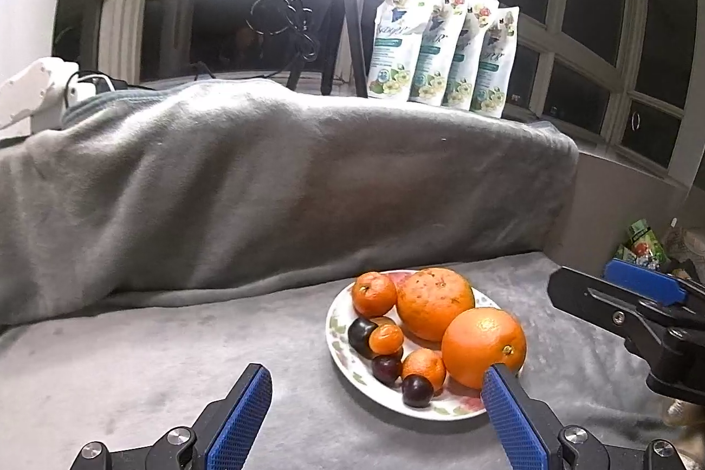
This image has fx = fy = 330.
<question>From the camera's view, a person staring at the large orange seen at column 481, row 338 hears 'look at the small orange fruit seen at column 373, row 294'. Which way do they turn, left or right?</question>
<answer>left</answer>
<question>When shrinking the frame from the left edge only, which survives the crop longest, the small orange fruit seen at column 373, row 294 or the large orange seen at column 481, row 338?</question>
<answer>the large orange</answer>
